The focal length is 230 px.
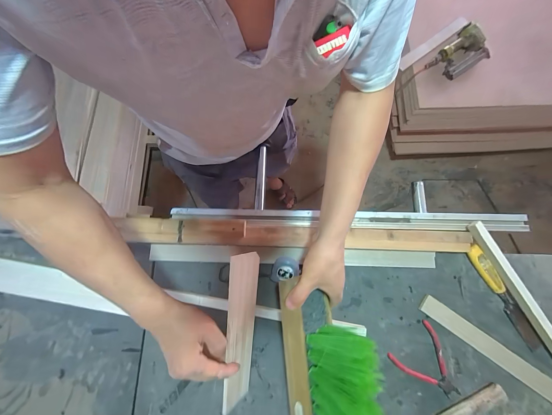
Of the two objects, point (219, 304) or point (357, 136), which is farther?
point (219, 304)

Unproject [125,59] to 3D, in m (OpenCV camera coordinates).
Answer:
(-0.140, -0.137, 0.216)

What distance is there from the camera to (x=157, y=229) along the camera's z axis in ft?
1.754

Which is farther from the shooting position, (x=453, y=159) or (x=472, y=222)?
(x=453, y=159)

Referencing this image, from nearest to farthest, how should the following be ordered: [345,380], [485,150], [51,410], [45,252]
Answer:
[45,252] < [345,380] < [51,410] < [485,150]

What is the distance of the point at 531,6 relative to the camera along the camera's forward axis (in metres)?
1.105

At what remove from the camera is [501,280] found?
1.670ft

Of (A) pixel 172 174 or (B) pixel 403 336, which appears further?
(A) pixel 172 174

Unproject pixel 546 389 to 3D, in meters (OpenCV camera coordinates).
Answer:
(0.555, 0.374, 0.477)

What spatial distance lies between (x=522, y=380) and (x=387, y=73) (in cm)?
67.3

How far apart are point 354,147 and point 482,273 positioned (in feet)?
1.478

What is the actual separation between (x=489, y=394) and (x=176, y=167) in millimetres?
874

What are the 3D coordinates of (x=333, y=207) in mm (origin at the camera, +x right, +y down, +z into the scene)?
(93, 1, 376)

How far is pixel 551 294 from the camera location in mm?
522

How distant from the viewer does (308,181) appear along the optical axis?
4.839 ft

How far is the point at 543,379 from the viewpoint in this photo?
48.2 centimetres

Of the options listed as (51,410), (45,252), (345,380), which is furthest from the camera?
(51,410)

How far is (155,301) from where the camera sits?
336 millimetres

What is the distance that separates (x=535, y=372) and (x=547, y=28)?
151.6 centimetres

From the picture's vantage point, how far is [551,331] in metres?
0.488

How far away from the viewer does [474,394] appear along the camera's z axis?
473 millimetres

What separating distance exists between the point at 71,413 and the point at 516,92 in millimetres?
1823

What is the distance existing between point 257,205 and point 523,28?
1541 mm
